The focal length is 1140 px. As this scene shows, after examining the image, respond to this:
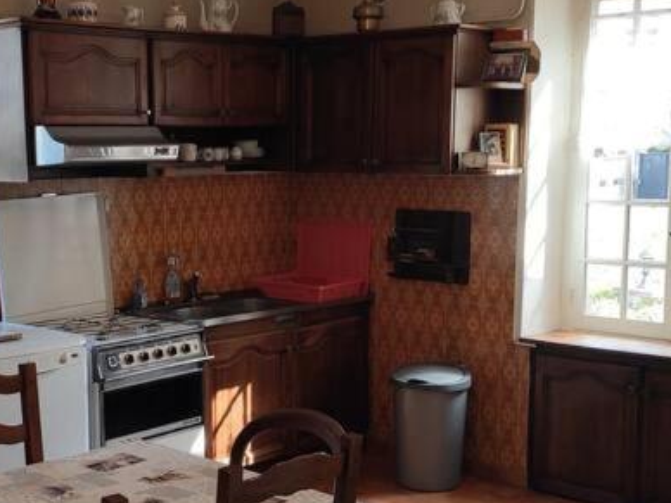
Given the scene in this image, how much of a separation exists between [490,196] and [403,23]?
101 cm

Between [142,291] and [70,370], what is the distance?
1.07 metres

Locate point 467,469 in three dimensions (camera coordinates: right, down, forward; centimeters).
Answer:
(66, 110, 580)

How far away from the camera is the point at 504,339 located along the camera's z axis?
5618 millimetres

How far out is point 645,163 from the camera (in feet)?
18.0

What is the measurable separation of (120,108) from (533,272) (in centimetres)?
212

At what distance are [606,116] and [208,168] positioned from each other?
6.21 ft

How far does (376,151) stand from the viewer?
5589 mm

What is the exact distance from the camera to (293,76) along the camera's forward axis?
5841mm

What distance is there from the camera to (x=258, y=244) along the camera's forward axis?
6237 millimetres

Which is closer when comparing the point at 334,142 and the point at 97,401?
the point at 97,401

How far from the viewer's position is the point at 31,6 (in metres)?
5.03

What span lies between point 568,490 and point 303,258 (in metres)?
1.92

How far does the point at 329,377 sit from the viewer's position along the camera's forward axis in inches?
232

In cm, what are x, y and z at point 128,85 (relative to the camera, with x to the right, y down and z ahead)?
(-92, -74, 504)

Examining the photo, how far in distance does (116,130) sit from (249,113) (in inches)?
33.5

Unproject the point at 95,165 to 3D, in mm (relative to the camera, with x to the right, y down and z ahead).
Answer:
(-1025, -370, 4813)

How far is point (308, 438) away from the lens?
18.4ft

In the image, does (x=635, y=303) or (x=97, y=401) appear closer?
(x=97, y=401)

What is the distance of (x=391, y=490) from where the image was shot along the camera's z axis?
18.0ft
